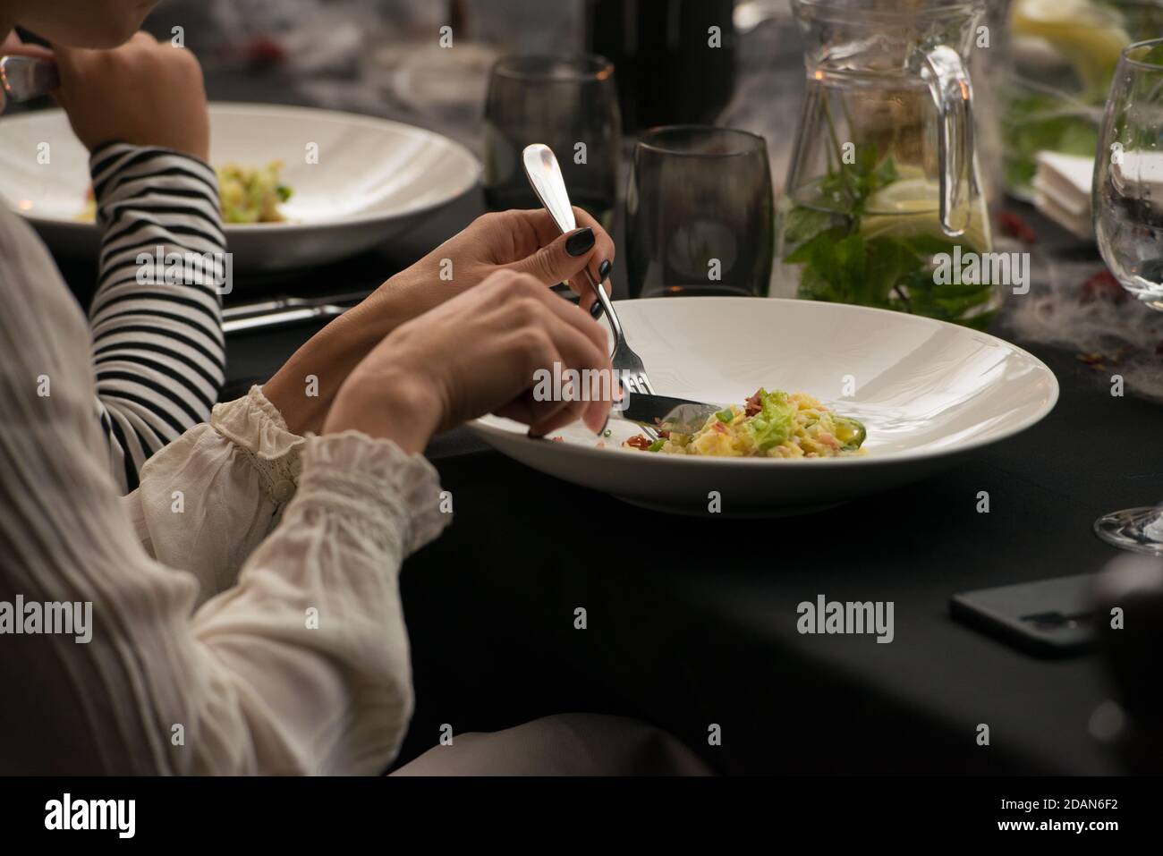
camera to the shallow white plate at pixel column 817, row 359 distance pls
[A] 459.5 centimeters
[B] 102.7 centimeters
[C] 971.7 centimeters
[D] 217.3 centimeters
Answer: B
Compute the depth of the mashed potato dish at pixel column 767, row 432 in camera coordinates.
[A] 168.0 centimeters
[B] 90.9 centimeters
Answer: B
Figure out whether the cutlery on plate at pixel column 566, row 223 or the surface at column 114, row 548 is nearer the camera.
[A] the surface at column 114, row 548
[B] the cutlery on plate at pixel column 566, row 223
Answer: A
Quick sanity check: the dark drinking glass at pixel column 699, row 213 more than 70 centimeters out from the camera?
[A] Yes
[B] No
Answer: A
Is it the case that the surface at column 923, row 258 lies farther from the camera than the surface at column 895, row 627?
[A] No
[B] Yes
Answer: B
i need the depth for the surface at column 437, row 282
[A] 98.7 centimeters
[B] 47.4 centimeters
Answer: A
